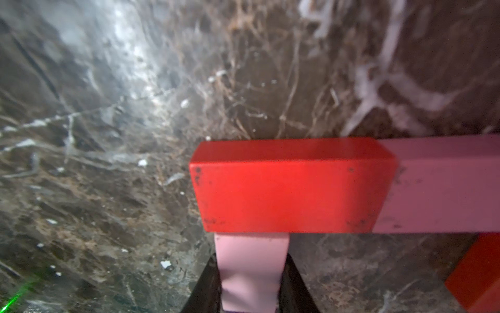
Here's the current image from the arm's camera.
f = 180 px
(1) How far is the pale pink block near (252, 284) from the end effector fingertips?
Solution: Distance is 1.5 cm.
